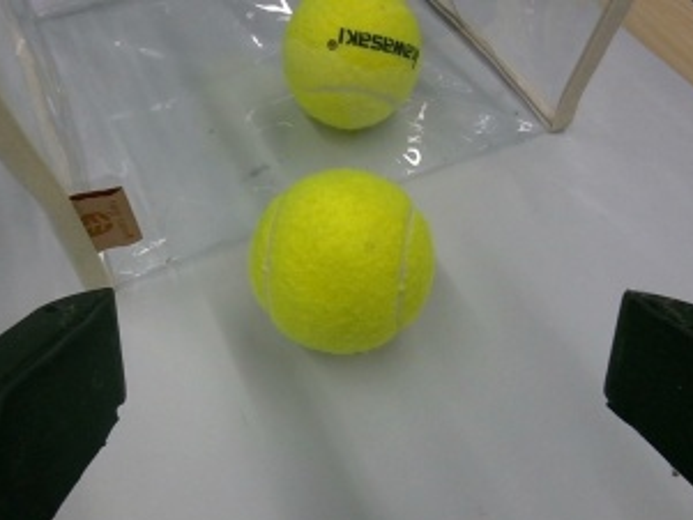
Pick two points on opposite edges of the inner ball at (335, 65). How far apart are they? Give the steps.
Actual size ≈ 6.2 cm
Opposite edges: (284, 65), (420, 65)
Size in the image = 420 - 284 = 136 px
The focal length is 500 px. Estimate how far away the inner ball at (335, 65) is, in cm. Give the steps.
Depth = focal length · actual size / size in the image = 500 · 6.2 / 136 = 22.8 cm
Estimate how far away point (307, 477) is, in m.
0.180
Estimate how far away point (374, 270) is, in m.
0.154
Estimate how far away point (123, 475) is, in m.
0.180
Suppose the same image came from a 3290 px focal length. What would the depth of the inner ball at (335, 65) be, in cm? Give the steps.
Depth = focal length · actual size / size in the image = 3290 · 6.2 / 136 = 150.0 cm
